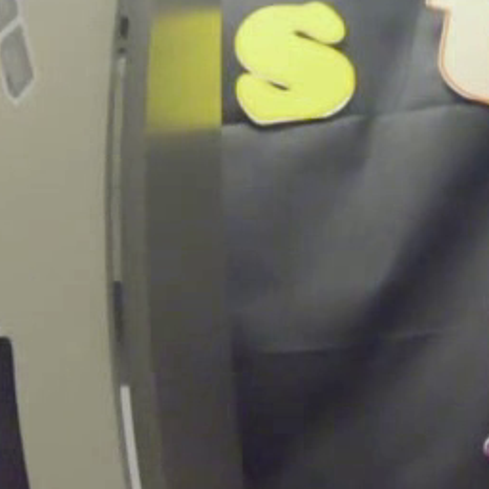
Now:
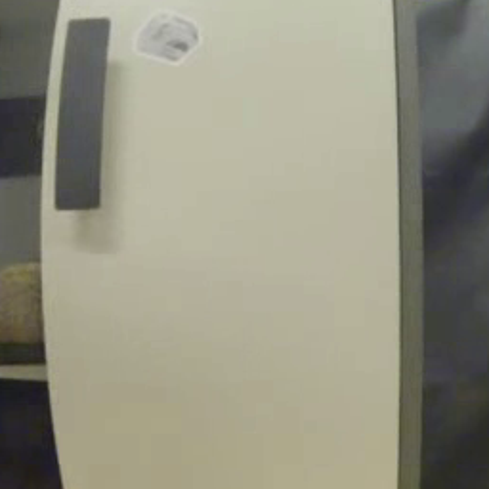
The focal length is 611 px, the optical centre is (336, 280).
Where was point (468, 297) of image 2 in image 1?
[382, 474]
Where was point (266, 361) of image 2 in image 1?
out of view
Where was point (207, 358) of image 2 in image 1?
out of view
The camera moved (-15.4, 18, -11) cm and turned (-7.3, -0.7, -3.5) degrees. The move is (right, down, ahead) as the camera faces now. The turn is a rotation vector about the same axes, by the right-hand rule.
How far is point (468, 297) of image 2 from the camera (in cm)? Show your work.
Same point in image 1: (382, 474)
Lens distortion: too large to triangulate
Depth: about 97.7 cm
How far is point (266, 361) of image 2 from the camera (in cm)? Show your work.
Same point in image 1: out of view, so can't triangulate
Depth: about 41.9 cm
